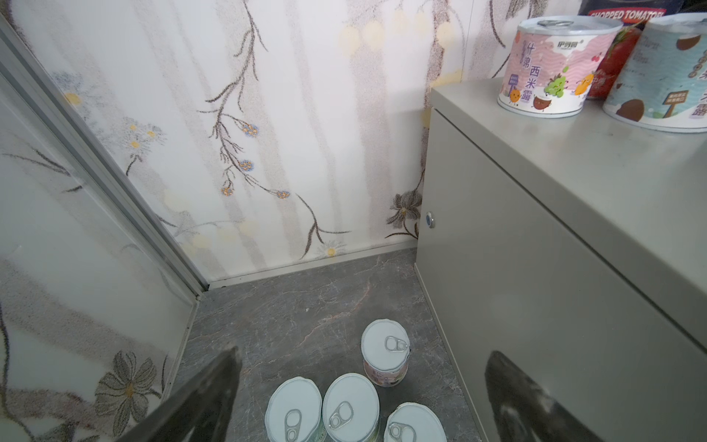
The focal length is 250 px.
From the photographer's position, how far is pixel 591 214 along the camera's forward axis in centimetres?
14.1

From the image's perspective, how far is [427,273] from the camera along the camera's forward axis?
46.6 centimetres

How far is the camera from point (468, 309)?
0.320 metres

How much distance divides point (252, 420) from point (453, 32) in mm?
642

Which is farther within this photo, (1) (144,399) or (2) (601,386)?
(1) (144,399)

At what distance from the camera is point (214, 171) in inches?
17.21

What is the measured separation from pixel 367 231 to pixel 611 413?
1.566ft

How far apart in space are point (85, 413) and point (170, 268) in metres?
0.228

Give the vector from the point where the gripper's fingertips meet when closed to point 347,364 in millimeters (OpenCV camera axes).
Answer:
(-24, 180, 324)

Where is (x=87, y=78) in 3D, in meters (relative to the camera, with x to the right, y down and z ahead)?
(-0.364, -0.173, 0.326)

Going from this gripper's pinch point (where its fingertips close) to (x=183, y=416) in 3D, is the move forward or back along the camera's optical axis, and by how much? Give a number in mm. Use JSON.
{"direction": "back", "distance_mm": 28}

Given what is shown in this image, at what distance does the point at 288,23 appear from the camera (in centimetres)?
34.0

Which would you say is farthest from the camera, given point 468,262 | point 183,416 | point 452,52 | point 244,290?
point 244,290

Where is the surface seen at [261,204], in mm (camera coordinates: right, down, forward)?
(-202, -26, 498)

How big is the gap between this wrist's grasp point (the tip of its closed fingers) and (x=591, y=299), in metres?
0.151

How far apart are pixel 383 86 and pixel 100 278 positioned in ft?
1.716

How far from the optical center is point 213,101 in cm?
37.4

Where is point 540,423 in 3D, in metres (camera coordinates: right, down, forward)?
(0.047, 0.050, 0.065)

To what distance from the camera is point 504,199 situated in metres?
0.214

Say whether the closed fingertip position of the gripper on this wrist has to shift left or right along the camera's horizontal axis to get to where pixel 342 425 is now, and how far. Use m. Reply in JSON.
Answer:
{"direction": "left", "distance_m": 0.024}

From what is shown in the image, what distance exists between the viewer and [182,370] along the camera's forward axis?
43.0 centimetres

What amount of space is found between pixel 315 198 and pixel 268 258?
0.193 metres

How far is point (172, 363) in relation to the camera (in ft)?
1.568

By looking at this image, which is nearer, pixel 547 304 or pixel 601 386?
pixel 601 386

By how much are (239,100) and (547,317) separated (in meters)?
0.454

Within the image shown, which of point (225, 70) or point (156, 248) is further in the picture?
point (156, 248)

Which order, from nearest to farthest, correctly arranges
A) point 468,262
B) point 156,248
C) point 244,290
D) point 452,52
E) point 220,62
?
point 468,262 < point 220,62 < point 452,52 < point 156,248 < point 244,290
